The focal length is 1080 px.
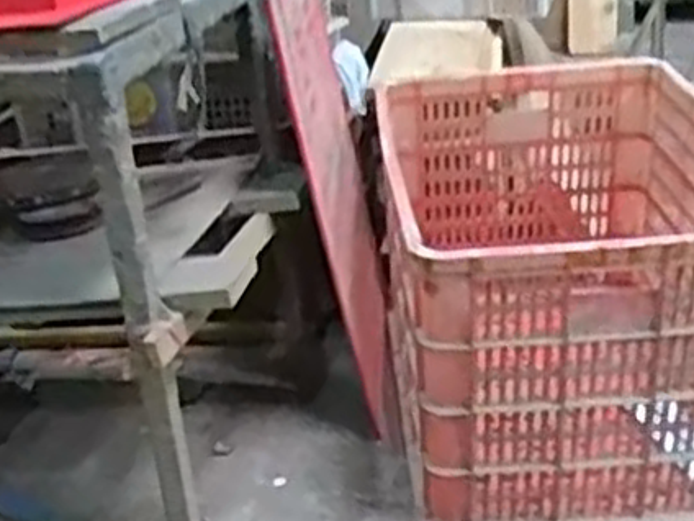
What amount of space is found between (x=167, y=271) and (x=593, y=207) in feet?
2.767

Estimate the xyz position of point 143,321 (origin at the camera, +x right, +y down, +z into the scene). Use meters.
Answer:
(-0.204, 0.062, 1.079)

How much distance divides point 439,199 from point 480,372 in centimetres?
61.6

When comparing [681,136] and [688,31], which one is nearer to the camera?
[681,136]

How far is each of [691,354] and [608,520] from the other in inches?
9.24

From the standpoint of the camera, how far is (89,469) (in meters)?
1.505

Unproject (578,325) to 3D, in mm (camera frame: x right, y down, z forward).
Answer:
(249, 70, 1175)

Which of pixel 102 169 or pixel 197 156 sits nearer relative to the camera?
pixel 102 169

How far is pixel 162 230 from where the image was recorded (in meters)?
1.228

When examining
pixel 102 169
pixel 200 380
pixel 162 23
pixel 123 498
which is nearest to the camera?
pixel 102 169

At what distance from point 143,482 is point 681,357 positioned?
0.715 metres

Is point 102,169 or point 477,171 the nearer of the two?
point 102,169

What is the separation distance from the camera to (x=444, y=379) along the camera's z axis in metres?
1.214

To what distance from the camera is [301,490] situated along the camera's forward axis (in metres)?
1.408

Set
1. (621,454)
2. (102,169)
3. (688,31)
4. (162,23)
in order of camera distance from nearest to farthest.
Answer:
(102,169) → (162,23) → (621,454) → (688,31)

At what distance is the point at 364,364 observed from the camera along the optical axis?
144.2 cm

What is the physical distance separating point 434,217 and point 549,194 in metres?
0.188

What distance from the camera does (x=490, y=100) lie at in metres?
1.733

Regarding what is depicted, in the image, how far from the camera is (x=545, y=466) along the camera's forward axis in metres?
1.262

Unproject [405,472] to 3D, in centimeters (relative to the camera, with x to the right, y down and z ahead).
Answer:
(7.5, 27.4, 139.2)

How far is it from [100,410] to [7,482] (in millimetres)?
170

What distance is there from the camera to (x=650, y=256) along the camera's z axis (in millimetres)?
1142

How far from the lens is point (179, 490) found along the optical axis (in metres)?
1.175
